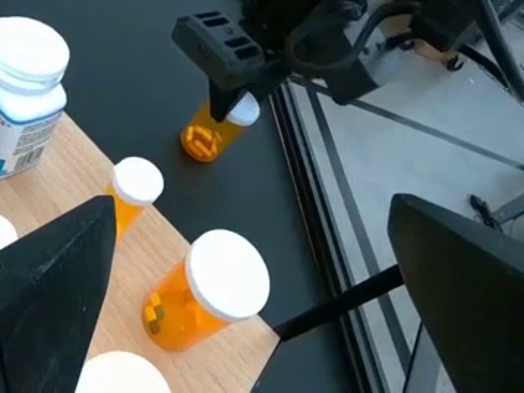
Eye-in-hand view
- Would shifting the gripper slightly rightward, as seen by the camera, bring it nearer to the white bottle at 13,97?
- No
- Which way should the white bottle at 13,97 be pushed to move it toward the nearest side edge of the photo, right or left?
- Left
